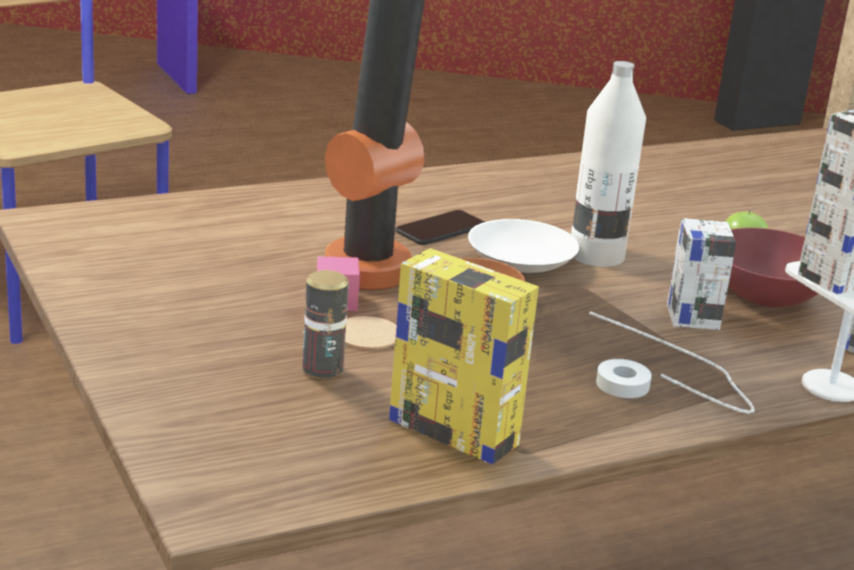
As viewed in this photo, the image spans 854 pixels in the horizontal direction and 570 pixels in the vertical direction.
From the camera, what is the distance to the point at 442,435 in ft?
5.539

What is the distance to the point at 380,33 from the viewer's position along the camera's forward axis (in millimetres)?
1910

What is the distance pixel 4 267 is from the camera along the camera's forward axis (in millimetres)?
3617

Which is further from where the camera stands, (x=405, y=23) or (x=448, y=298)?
(x=405, y=23)

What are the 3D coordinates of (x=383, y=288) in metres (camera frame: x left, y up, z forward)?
(0.063, -0.005, 2.059)

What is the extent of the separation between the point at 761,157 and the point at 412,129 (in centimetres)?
95.5

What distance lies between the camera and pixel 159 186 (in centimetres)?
335.0

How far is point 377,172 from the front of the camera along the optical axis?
6.477 ft

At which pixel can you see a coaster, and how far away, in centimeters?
[369,333], 192.5 centimeters

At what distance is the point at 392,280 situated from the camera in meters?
2.062

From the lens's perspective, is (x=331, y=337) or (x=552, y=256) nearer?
(x=331, y=337)

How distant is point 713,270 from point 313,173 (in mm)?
2532

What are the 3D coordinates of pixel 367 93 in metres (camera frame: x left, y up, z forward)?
(0.082, 0.265, 1.957)

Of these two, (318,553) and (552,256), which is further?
(318,553)

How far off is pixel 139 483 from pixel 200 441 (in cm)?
10.9

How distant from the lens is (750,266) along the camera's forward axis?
2202 millimetres

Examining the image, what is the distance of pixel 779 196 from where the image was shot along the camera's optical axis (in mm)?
2541

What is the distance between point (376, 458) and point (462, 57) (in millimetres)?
3932
